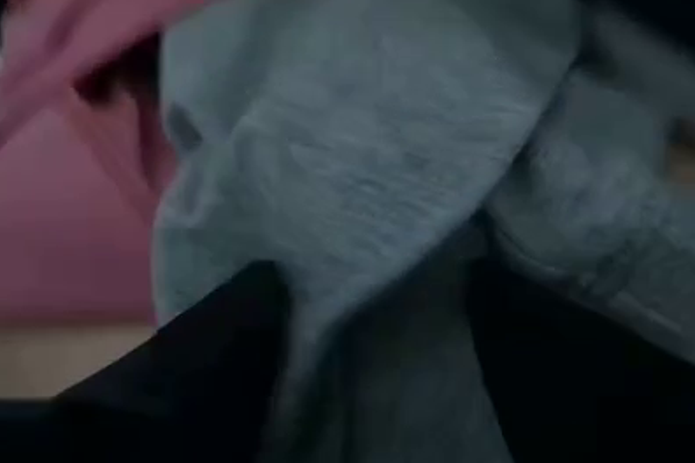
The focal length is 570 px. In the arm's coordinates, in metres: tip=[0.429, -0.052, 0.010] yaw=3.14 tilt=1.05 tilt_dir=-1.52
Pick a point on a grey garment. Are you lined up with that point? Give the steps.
Grey garment: at (369, 162)
Where the gripper would land if it went straight down: (375, 277)
Offset right in the image: about 0.001 m
Offset up in the image: about 0.017 m
Image right, in the arm's axes = (cos(yaw), sin(yaw)) = (cos(3.14), sin(3.14)) = (-1.000, 0.002)
Image up, in the arm's axes = (-sin(yaw), cos(yaw)) = (-0.002, -1.000)
Move = offset right * image right + offset up * image up = 0.001 * (-1.000, 0.002) + 0.017 * (-0.002, -1.000) = (-0.001, -0.017) m
Target = tip + move = (0.429, -0.052) + (-0.001, -0.017) = (0.428, -0.069) m
Distance to move = sqrt((-0.001)^2 + (-0.017)^2) = 0.017 m
Lined up (within 0.02 m)? 0.017 < 0.02, so yes
